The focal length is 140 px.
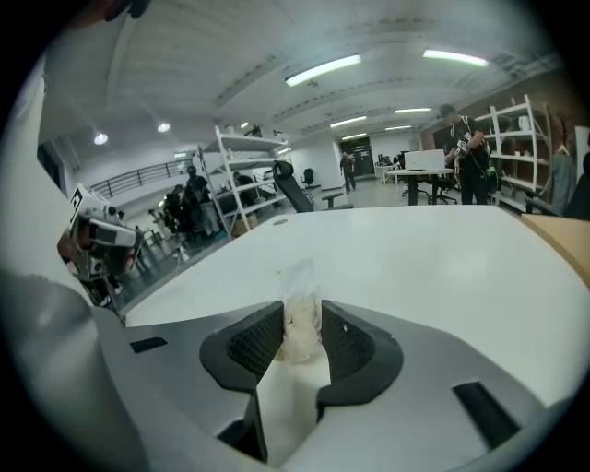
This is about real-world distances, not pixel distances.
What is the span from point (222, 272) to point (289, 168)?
1189 mm

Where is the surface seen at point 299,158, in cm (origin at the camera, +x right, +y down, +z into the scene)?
(-10.3, -365.1, 606.9)

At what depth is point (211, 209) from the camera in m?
2.450

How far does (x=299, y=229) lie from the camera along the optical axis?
381mm

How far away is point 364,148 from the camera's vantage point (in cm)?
549.3

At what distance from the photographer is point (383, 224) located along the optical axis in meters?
0.283

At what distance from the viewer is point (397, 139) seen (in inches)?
182.81

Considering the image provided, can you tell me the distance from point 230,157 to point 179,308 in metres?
2.284

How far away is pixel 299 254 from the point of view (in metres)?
0.259

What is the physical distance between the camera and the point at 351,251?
22.6cm

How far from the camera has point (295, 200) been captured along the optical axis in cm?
111.3

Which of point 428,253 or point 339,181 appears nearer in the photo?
point 428,253

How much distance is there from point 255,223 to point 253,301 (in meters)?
2.142

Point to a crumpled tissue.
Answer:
(300, 312)

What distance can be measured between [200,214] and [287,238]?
9.681ft

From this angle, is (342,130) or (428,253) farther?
(342,130)

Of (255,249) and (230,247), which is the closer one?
(255,249)

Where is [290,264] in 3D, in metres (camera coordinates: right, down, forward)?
(-0.018, 0.049, 0.236)
